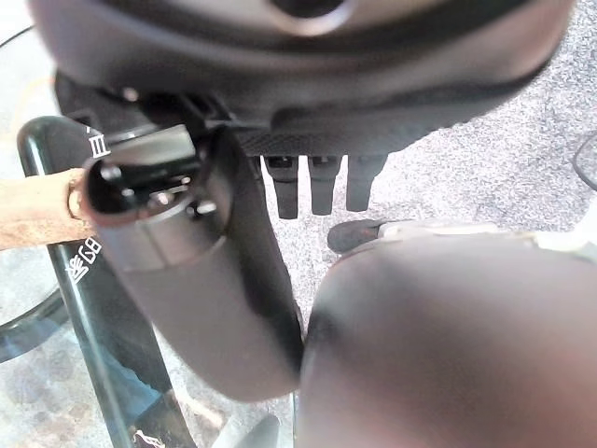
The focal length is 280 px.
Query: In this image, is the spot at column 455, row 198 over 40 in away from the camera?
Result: No.
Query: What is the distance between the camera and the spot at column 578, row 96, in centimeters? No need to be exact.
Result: 54 cm from the camera.
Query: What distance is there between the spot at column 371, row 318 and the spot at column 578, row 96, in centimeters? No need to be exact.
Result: Approximately 75 cm.
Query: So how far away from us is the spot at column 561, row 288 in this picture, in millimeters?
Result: Roughly 80 mm.
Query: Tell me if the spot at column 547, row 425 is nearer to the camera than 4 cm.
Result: No.
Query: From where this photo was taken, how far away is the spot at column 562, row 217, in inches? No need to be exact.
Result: Around 22 in.
